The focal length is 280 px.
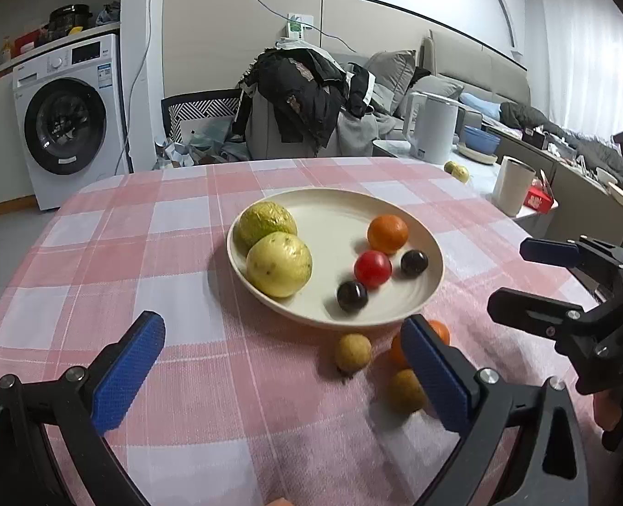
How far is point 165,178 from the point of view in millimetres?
374

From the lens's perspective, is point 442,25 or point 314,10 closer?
point 314,10

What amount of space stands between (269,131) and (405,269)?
41.86 inches

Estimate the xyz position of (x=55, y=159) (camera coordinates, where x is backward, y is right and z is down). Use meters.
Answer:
(-0.849, -1.175, -0.413)

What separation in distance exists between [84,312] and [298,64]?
124.6 centimetres

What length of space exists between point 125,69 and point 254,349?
4.584ft

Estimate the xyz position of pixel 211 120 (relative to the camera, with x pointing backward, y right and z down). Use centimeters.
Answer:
(-162.0, -64.0, -86.3)

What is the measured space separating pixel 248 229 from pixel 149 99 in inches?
50.68

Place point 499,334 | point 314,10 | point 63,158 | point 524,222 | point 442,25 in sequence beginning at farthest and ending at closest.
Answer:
point 442,25 > point 314,10 > point 63,158 > point 524,222 > point 499,334

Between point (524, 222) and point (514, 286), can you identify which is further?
point (524, 222)

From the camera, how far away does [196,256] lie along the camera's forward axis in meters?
0.24

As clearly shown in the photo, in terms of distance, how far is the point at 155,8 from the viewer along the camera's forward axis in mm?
916

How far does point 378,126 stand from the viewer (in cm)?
129.3

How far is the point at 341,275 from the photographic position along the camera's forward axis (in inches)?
9.58

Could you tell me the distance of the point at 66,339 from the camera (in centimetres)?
14.5

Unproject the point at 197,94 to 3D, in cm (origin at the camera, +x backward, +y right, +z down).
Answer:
(-149.3, -71.5, -100.7)

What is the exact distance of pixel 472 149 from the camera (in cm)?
100.8

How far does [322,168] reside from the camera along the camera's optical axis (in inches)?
17.95

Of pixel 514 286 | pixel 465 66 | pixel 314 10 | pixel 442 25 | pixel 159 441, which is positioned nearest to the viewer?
pixel 159 441

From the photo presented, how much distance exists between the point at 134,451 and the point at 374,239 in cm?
25.6

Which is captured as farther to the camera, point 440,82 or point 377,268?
point 440,82

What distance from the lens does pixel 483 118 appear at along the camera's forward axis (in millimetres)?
1508

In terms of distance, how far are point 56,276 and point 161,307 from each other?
5.00 inches
